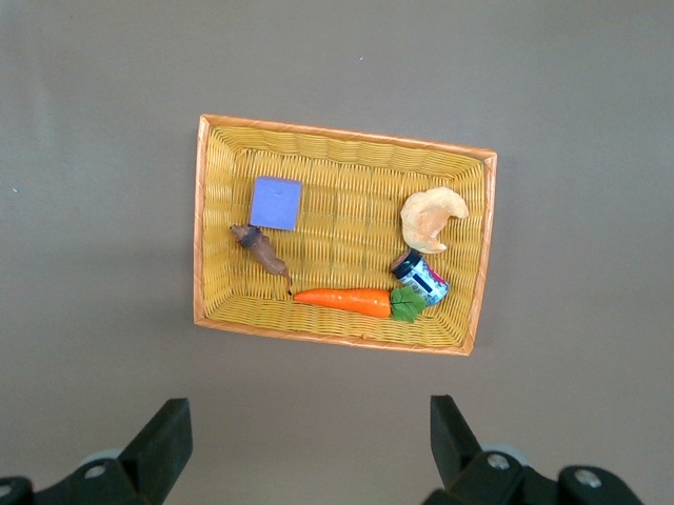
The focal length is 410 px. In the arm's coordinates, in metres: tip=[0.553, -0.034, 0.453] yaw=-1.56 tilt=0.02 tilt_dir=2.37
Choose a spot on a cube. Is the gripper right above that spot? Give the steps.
Cube: pixel (275, 209)
Where the gripper would land: (333, 256)
Error right in the picture: about -0.073 m
Error up in the picture: about 0.070 m
Picture right, in the arm's axes = (cos(yaw), sin(yaw)) = (cos(-1.56), sin(-1.56)) = (0.011, -1.000)
Picture up, in the arm's axes = (-sin(yaw), cos(yaw)) = (1.000, 0.011)
Move = error right * picture right + error up * picture up = -0.073 * (0.011, -1.000) + 0.070 * (1.000, 0.011) = (0.069, 0.074) m
New position = tip + move = (0.553, -0.034) + (0.069, 0.074) = (0.622, 0.040) m
Distance to move = sqrt(0.069^2 + 0.074^2) = 0.101 m
Lined up (within 0.02 m)? 0.101 >= 0.02, so no
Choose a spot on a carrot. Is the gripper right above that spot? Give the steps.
Carrot: pixel (371, 302)
Where the gripper would land: (333, 256)
Error right in the picture: about 0.053 m
Error up in the picture: about -0.065 m
Picture right, in the arm's axes = (cos(yaw), sin(yaw)) = (cos(-1.56), sin(-1.56)) = (0.011, -1.000)
Picture up, in the arm's axes = (-sin(yaw), cos(yaw)) = (1.000, 0.011)
Move = error right * picture right + error up * picture up = 0.053 * (0.011, -1.000) + (-0.065) * (1.000, 0.011) = (-0.064, -0.054) m
New position = tip + move = (0.553, -0.034) + (-0.064, -0.054) = (0.489, -0.088) m
Distance to move = sqrt((-0.064)^2 + (-0.054)^2) = 0.084 m
Lined up (within 0.02 m)? 0.084 >= 0.02, so no
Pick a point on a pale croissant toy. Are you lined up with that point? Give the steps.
Pale croissant toy: pixel (427, 210)
Where the gripper would land: (333, 256)
Error right in the picture: about 0.128 m
Error up in the picture: about 0.065 m
Picture right, in the arm's axes = (cos(yaw), sin(yaw)) = (cos(-1.56), sin(-1.56)) = (0.011, -1.000)
Picture up, in the arm's axes = (-sin(yaw), cos(yaw)) = (1.000, 0.011)
Move = error right * picture right + error up * picture up = 0.128 * (0.011, -1.000) + 0.065 * (1.000, 0.011) = (0.066, -0.127) m
New position = tip + move = (0.553, -0.034) + (0.066, -0.127) = (0.619, -0.161) m
Distance to move = sqrt(0.066^2 + (-0.127)^2) = 0.143 m
Lined up (within 0.02 m)? 0.143 >= 0.02, so no
